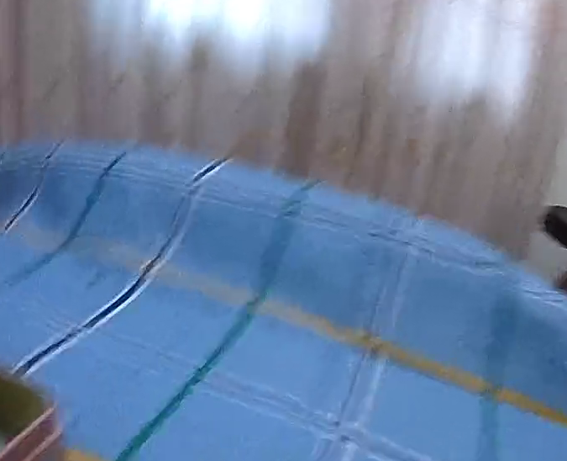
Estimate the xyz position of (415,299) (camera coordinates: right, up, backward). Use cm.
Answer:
(8.3, -4.0, -31.5)

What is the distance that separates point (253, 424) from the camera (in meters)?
0.227

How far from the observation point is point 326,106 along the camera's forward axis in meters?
1.369

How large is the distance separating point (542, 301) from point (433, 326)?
76mm

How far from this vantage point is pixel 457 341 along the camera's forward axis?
29.8 centimetres

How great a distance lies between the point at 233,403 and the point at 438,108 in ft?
5.264

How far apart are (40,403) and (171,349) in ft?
0.381

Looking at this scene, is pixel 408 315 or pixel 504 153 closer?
pixel 408 315

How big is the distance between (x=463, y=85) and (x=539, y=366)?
1.638 m

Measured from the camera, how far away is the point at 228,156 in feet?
4.171

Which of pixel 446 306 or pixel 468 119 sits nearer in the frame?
pixel 446 306

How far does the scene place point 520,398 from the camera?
0.903 feet

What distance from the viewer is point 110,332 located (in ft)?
0.917

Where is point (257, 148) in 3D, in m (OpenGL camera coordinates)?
(-0.062, 0.213, -1.324)

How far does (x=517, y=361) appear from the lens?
28.6 centimetres

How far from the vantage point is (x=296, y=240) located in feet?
1.146

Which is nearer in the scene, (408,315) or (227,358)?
(227,358)
